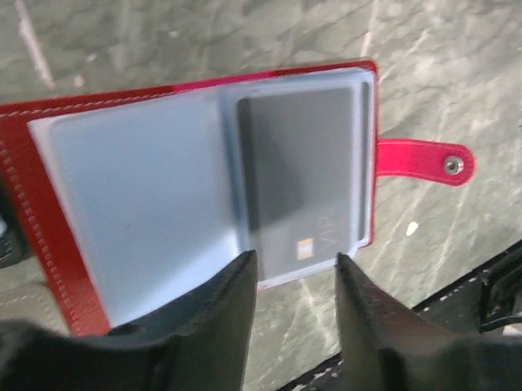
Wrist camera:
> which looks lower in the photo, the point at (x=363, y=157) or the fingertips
the fingertips
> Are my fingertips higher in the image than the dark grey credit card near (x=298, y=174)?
no
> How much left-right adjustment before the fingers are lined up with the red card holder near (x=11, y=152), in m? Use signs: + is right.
-0.088
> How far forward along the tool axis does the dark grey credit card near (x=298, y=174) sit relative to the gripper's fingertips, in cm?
4.2
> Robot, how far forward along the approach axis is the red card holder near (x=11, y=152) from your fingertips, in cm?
0.9
